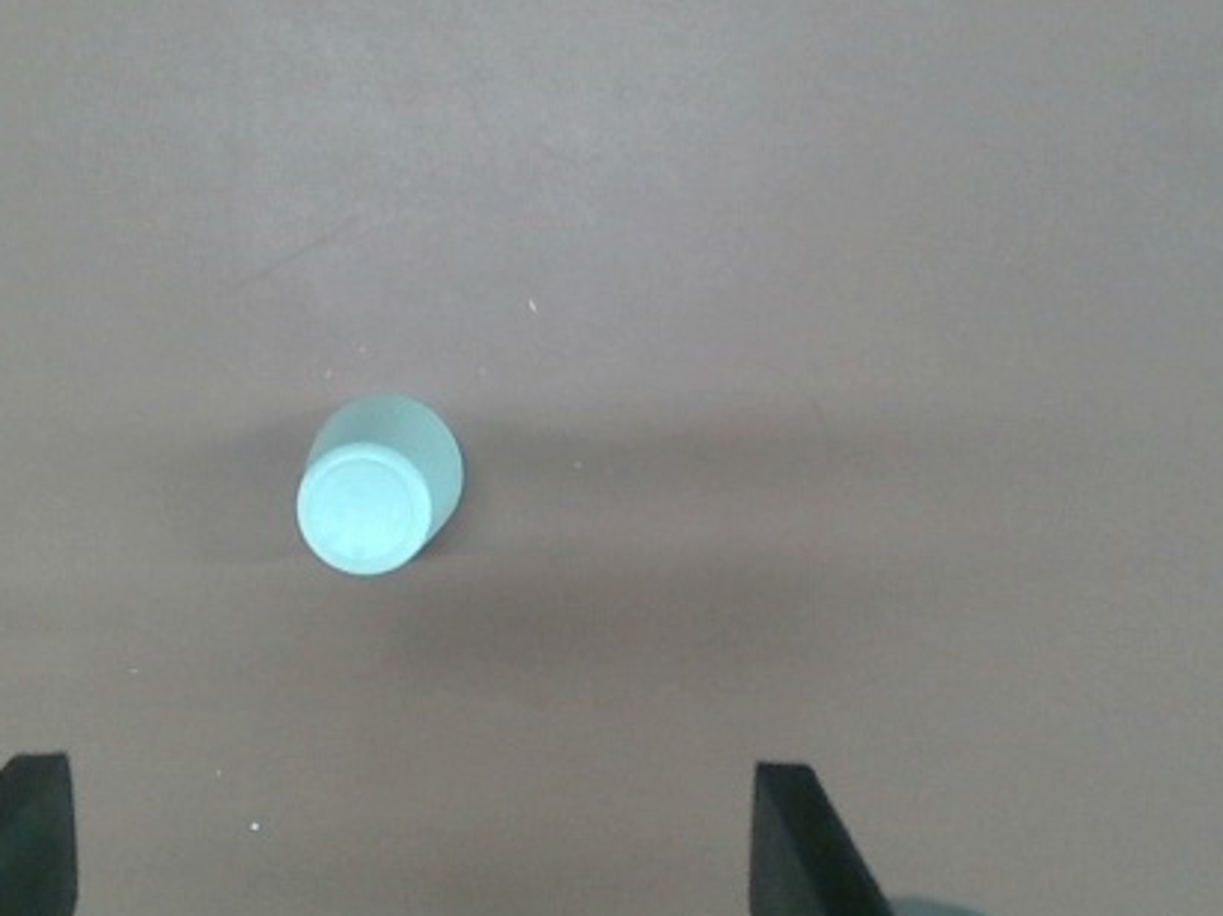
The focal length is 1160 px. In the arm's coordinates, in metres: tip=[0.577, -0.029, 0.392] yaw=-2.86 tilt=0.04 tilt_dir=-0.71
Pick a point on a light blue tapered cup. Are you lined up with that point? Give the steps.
Light blue tapered cup: pixel (379, 498)
Spot straight below the gripper: (491, 428)
Gap right in the picture ≈ -0.045 m
Gap up in the picture ≈ -0.017 m
Picture right, in the arm's axes = (cos(yaw), sin(yaw)) = (cos(-2.86), sin(-2.86)) = (-0.961, -0.278)
Picture up, in the arm's axes = (-sin(yaw), cos(yaw)) = (0.278, -0.961)
Move = gap right · picture right + gap up · picture up = -0.045 · (-0.961, -0.278) + (-0.017) · (0.278, -0.961) = (0.039, 0.029) m
Goal = tip + move = (0.577, -0.029) + (0.039, 0.029) = (0.616, 0.000) m
Length of the move = √(0.039² + 0.029²) = 0.049 m
Lined up (within 0.02 m)? 0.049 ≥ 0.02, so no
